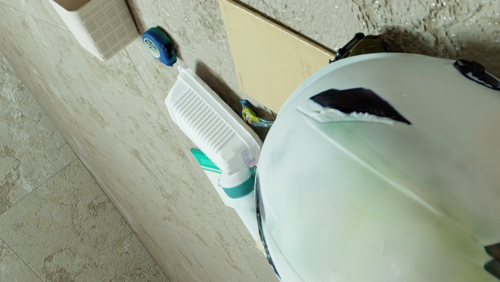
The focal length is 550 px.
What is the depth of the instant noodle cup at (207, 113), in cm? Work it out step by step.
Edges: (173, 84), (255, 166)
Real size ≈ 17.5 cm
Size in pixels = √((255 − 173)² + (166 − 84)²) = 116 px
Distance = focal length × real size ÷ size in pixels = 550 × 17.5 ÷ 116 = 83.0 cm
